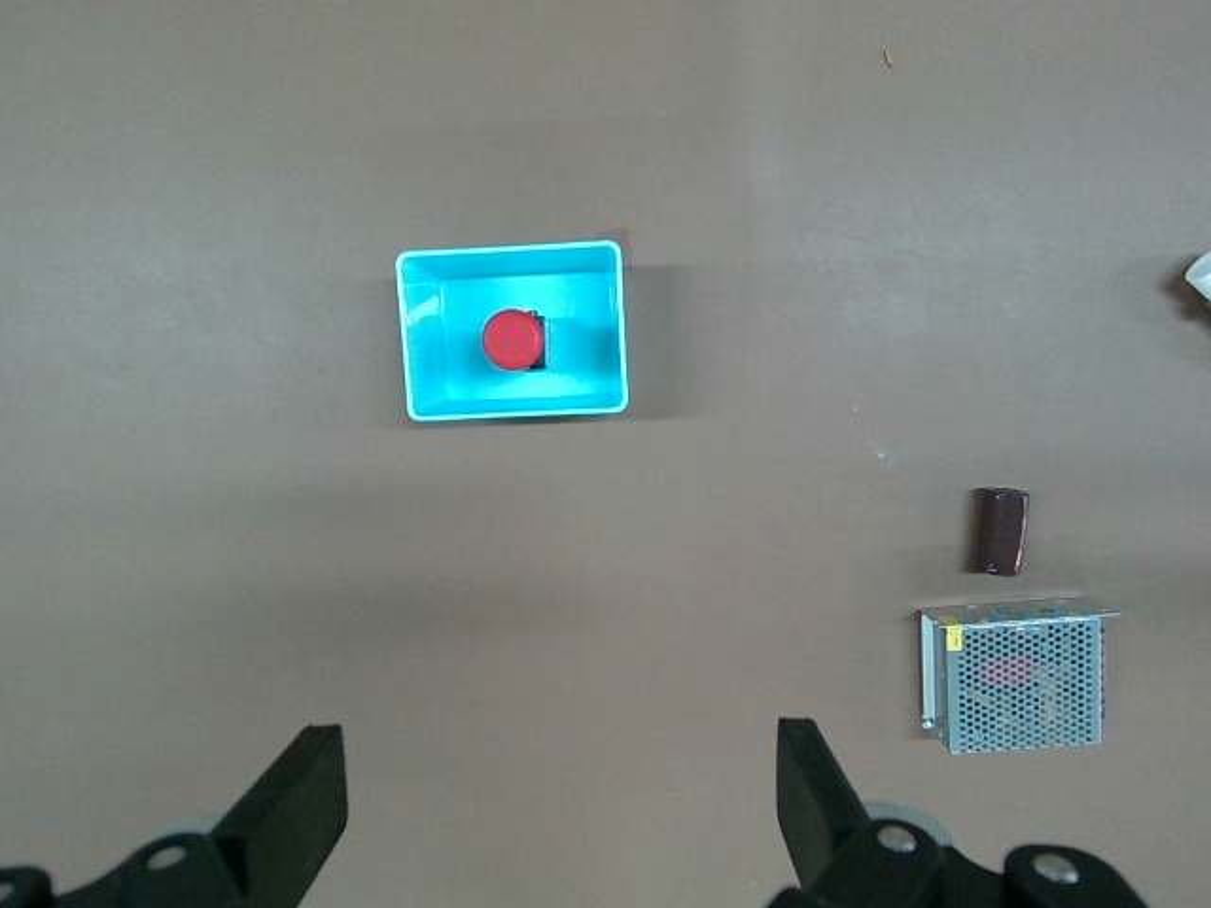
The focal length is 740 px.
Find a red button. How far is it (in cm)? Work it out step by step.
Position in the image: (511, 331)
Edges: (512, 309), (512, 369)
Span in the image = 369 − 309 = 60 px
True span ≈ 3.8 cm
Depth = focal length × true span / span in the image = 740 × 3.8 / 60 = 46.9 cm
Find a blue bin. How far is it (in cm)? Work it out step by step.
Position in the image: (561, 282)
Edges: (404, 336), (623, 326)
Span in the image = √((623 − 404)² + (336 − 326)²) = 219 px
True span ≈ 15.3 cm
Depth = focal length × true span / span in the image = 740 × 15.3 / 219 = 51.7 cm
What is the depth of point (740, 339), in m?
0.534
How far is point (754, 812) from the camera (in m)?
0.581
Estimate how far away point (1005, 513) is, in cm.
52.1
